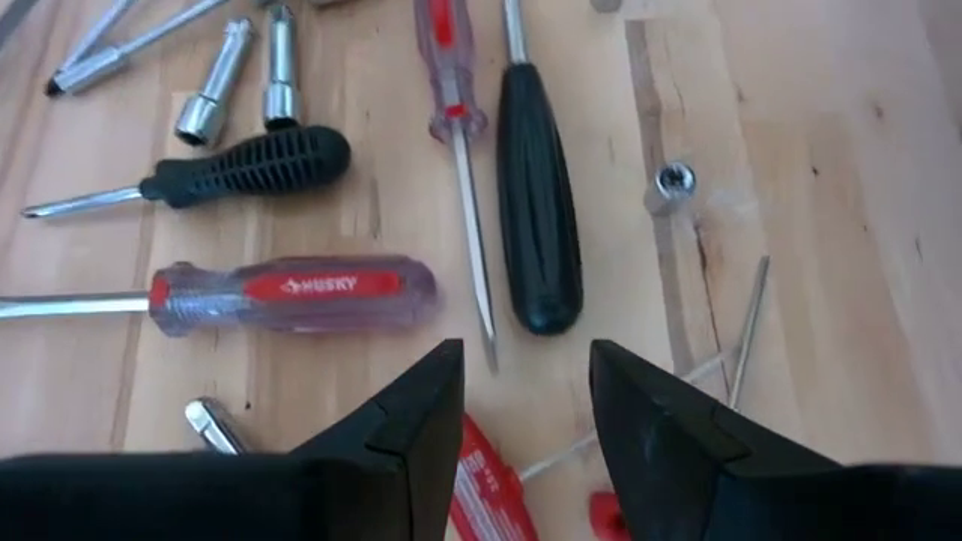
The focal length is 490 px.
Q: Which side of the black handle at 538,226 needs a block so the red-handled screwdriver at 292,293 can't slide sideways into it, left or right, from the camera's view? Format: JSON
A: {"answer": "left"}
Q: If columns are counted from the image's left edge, is the black handle's column number minus the black-handled screwdriver at 292,160's negative or positive? Format: JSON
A: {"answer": "positive"}
Q: Viewing this photo on a small screen that starts at the top and scrolls down, which of the red-handled screwdriver at 292,293 or the black-handled screwdriver at 292,160 comes into view first? Format: JSON
A: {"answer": "the black-handled screwdriver"}
Q: With y growing downward, would a filter keeping objects whose y is smaller than the y of the black-handled screwdriver at 292,160 keep the red-handled screwdriver at 292,293? Format: JSON
A: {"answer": "no"}
